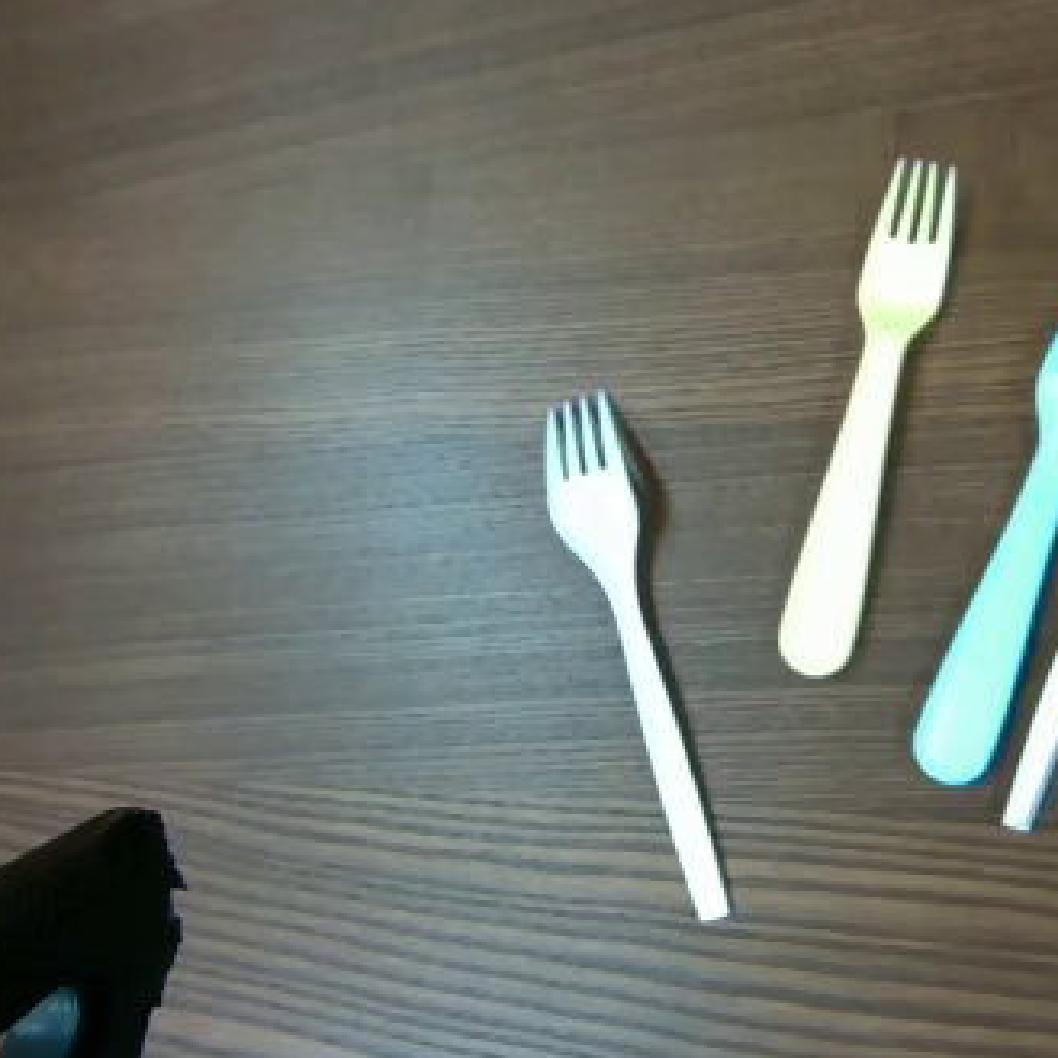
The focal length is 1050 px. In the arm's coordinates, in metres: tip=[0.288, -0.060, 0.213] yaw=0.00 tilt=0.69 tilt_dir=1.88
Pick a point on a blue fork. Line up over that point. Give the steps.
Blue fork: at (972, 696)
Going straight down, the gripper lands at: (854, 751)
Offset right in the image ≈ 0.035 m
Offset up in the image ≈ 0.017 m
Image right, in the arm's axes = (cos(yaw), sin(yaw)) = (cos(0.00), sin(0.00)) = (1.000, 0.000)
Image up, in the arm's axes = (-sin(yaw), cos(yaw)) = (0.000, 1.000)
Move = offset right × image right + offset up × image up = 0.035 × (1.000, 0.000) + 0.017 × (0.000, 1.000) = (0.035, 0.017) m
New position = tip + move = (0.288, -0.060) + (0.035, 0.017) = (0.323, -0.043) m
Distance to move = √(0.035² + 0.017²) = 0.039 m
Lined up already (within 0.02 m)? 0.039 ≥ 0.02, so no
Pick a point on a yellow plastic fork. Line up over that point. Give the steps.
Yellow plastic fork: at (914, 226)
Going straight down, the gripper lands at: (854, 751)
Offset right in the image ≈ 0.024 m
Offset up in the image ≈ 0.162 m
Image right, in the arm's axes = (cos(yaw), sin(yaw)) = (cos(0.00), sin(0.00)) = (1.000, 0.000)
Image up, in the arm's axes = (-sin(yaw), cos(yaw)) = (0.000, 1.000)
Move = offset right × image right + offset up × image up = 0.024 × (1.000, 0.000) + 0.162 × (0.000, 1.000) = (0.024, 0.162) m
New position = tip + move = (0.288, -0.060) + (0.024, 0.162) = (0.312, 0.102) m
Distance to move = √(0.024² + 0.162²) = 0.164 m
Lined up already (within 0.02 m)? 0.164 ≥ 0.02, so no
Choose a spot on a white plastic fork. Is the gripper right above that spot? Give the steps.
White plastic fork: at (593, 506)
Going straight down, the gripper lands at: (854, 751)
Offset right in the image ≈ -0.078 m
Offset up in the image ≈ 0.074 m
Image right, in the arm's axes = (cos(yaw), sin(yaw)) = (cos(0.00), sin(0.00)) = (1.000, 0.000)
Image up, in the arm's axes = (-sin(yaw), cos(yaw)) = (0.000, 1.000)
Move = offset right × image right + offset up × image up = -0.078 × (1.000, 0.000) + 0.074 × (0.000, 1.000) = (-0.078, 0.074) m
New position = tip + move = (0.288, -0.060) + (-0.078, 0.074) = (0.210, 0.014) m
Distance to move = √((-0.078)² + 0.074²) = 0.108 m
Lined up (within 0.02 m)? 0.108 ≥ 0.02, so no
